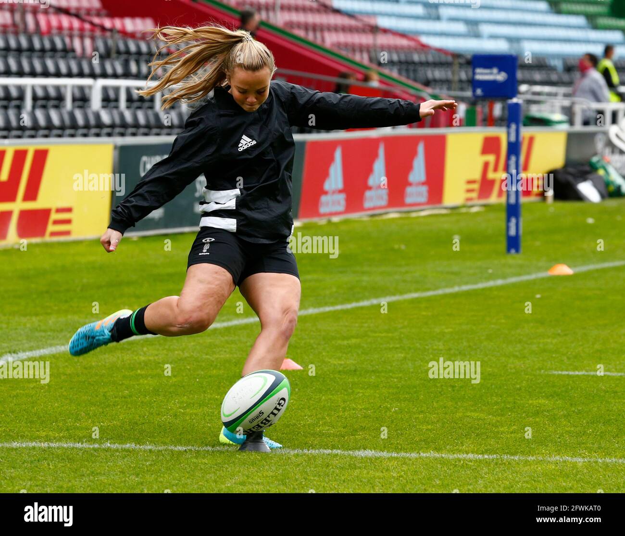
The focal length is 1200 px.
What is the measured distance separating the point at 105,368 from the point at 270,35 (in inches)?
699

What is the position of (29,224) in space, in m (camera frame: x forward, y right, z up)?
(13.16, -3.10, 0.47)

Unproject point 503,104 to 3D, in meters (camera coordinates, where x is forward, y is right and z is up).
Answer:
(24.81, 3.94, 3.38)

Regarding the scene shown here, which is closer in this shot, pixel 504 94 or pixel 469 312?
pixel 469 312

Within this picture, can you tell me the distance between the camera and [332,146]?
16719mm

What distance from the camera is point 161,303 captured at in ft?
17.8

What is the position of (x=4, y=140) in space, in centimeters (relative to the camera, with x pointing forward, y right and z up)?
(1280, -329, 136)

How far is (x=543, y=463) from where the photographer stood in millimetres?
5180

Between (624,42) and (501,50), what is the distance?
300 inches

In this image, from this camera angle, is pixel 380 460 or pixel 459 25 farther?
pixel 459 25

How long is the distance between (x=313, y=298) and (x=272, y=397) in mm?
5449

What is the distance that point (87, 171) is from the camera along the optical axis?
13.7 m

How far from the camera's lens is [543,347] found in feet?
27.5

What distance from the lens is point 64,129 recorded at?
16.1 m

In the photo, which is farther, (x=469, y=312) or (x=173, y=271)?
(x=173, y=271)

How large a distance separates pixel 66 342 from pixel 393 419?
3.16 m

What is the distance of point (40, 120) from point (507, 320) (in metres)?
8.44

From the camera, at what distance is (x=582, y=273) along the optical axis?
12430 millimetres

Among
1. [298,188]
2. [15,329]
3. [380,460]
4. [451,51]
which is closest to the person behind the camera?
[380,460]

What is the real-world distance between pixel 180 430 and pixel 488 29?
27.7 metres

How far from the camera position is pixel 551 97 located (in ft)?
75.3

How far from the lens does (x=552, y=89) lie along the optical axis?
24.7 metres

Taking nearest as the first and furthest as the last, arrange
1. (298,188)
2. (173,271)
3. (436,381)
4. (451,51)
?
1. (436,381)
2. (173,271)
3. (298,188)
4. (451,51)
